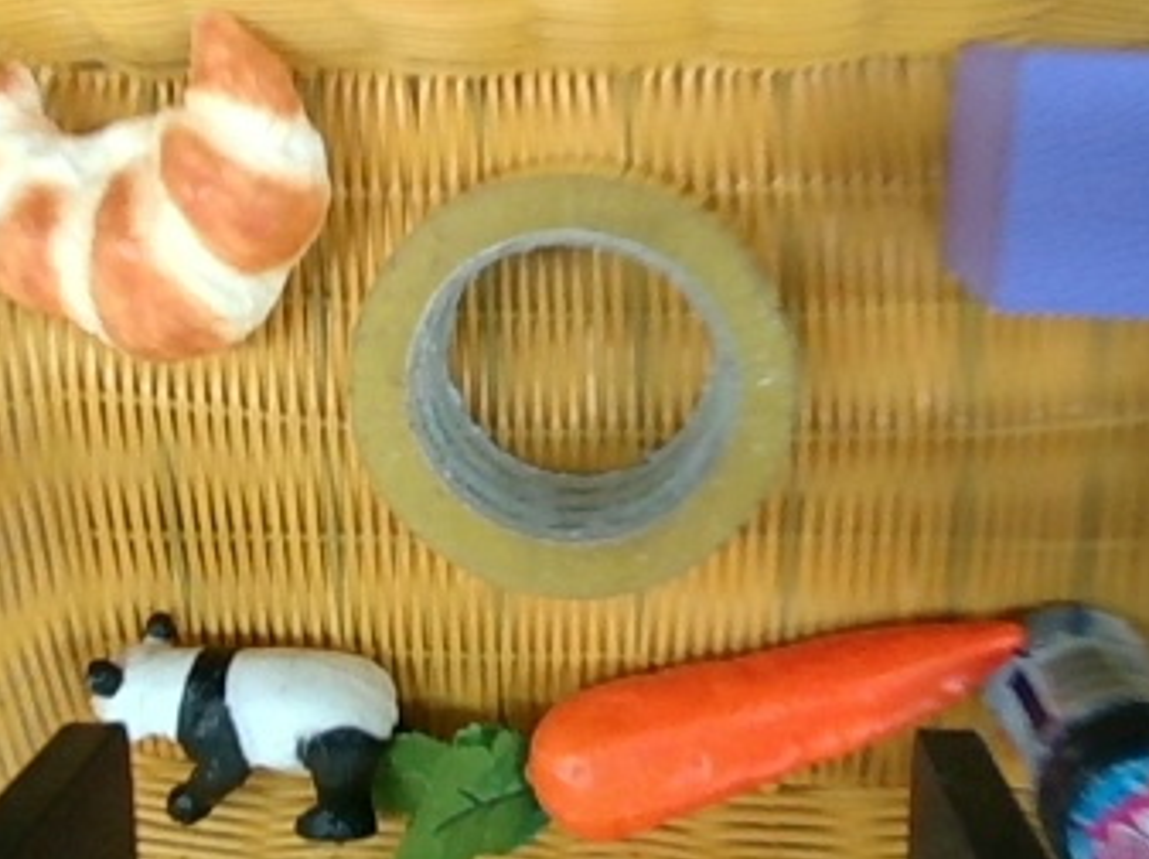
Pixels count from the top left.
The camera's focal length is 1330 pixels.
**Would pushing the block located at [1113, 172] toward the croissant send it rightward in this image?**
No.

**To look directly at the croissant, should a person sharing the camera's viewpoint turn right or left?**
Left.

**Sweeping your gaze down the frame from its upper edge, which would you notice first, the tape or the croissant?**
The croissant.

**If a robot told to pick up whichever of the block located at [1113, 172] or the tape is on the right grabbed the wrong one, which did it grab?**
The tape.

